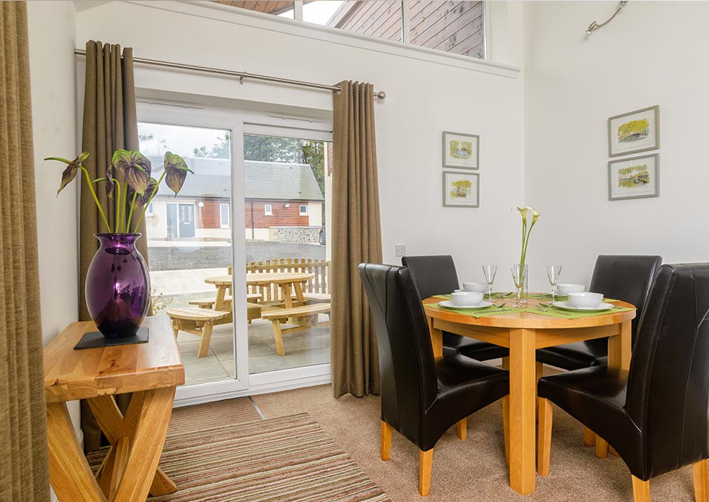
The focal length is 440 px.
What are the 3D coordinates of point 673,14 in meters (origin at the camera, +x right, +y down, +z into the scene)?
(2.09, -1.55, 2.86)

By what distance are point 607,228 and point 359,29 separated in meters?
2.49

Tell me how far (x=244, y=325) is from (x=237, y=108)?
5.03 ft

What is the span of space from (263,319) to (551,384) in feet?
6.71

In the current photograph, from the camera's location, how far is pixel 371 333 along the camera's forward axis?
10.4 ft

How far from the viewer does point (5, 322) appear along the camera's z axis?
31.4 inches

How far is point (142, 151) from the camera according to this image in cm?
283

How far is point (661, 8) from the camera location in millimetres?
2932

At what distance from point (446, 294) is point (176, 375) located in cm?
195

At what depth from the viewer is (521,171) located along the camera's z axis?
403cm

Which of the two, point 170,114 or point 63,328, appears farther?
point 170,114

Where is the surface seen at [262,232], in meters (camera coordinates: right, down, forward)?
(-0.68, -0.14, 3.22)

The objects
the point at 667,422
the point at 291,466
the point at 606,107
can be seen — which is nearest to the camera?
the point at 667,422

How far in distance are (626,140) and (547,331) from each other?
6.68 feet

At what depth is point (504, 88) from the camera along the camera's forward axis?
3.93 meters

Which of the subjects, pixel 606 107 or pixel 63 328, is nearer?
pixel 63 328

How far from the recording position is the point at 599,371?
200 cm

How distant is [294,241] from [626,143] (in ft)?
8.31

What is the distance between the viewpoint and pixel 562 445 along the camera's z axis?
2.27 meters

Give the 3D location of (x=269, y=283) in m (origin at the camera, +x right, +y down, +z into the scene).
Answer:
(-0.63, 0.24, 3.27)

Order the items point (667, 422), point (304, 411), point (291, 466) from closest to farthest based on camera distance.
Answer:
point (667, 422) → point (291, 466) → point (304, 411)

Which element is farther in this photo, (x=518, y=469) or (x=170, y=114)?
(x=170, y=114)

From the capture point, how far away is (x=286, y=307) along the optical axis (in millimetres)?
3346
